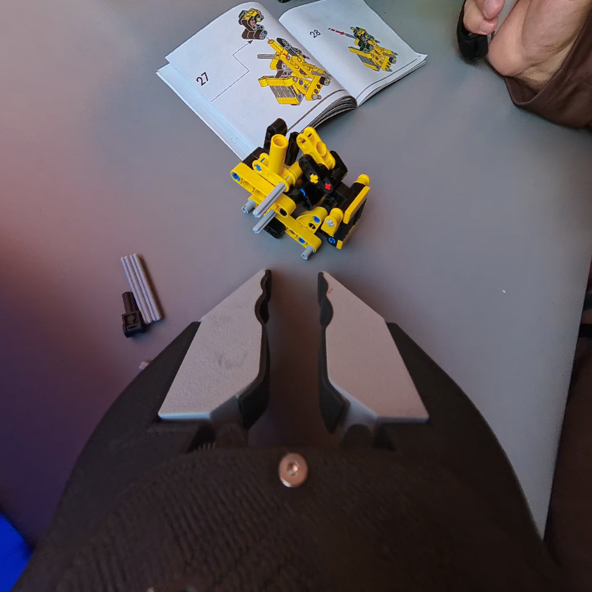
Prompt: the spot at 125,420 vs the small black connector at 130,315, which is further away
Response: the small black connector at 130,315

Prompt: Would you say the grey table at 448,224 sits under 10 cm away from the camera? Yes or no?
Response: no

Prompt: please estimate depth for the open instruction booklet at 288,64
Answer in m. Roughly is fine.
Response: 0.18 m

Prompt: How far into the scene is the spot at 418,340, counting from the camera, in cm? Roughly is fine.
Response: 17 cm

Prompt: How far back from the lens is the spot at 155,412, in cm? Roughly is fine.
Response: 6 cm

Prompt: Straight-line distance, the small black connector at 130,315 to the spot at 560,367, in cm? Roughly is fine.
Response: 30 cm

